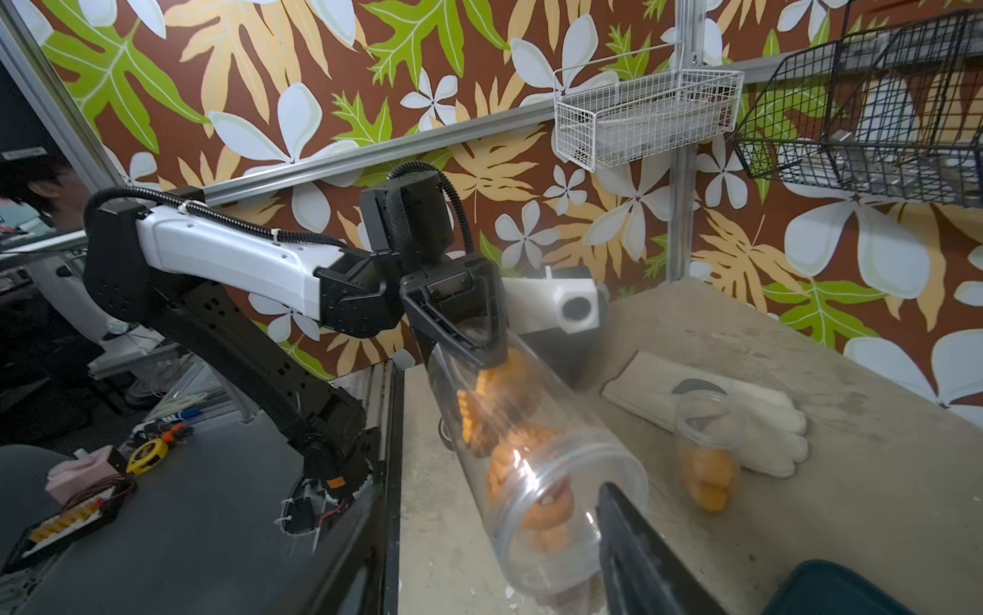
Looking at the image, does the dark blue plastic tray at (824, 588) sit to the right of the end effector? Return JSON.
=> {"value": true}
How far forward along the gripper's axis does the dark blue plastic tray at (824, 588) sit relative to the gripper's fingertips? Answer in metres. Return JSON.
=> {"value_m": 0.114}
